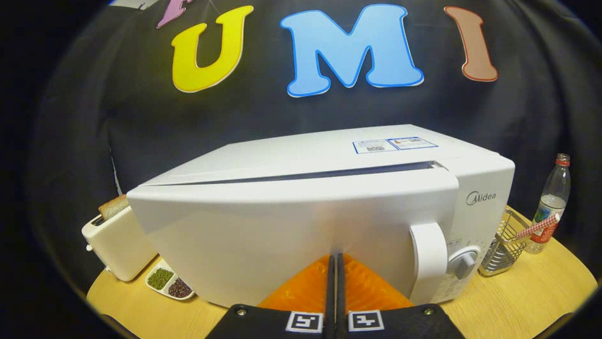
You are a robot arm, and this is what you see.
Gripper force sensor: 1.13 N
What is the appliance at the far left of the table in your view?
It is a toaster.
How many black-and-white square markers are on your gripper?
Two markers
Of the dial at (463, 263) and the curved white handle at (427, 258), which has the smaller depth?
the curved white handle
Distance, the dial at (463, 263) to the curved white handle at (427, 258) (centimeters)? Roughly is fine.
9cm
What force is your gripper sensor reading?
The gripper force sensor reads 1.13 N.
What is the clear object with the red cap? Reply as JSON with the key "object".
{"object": "bottle"}
In the actual world, point (233, 30) is how far from point (343, 16) (centimeters)? Roughly is fine.
32cm
Depth estimate for point (274, 323), please. Report lengths in centimeters. Roughly is fine.
6cm
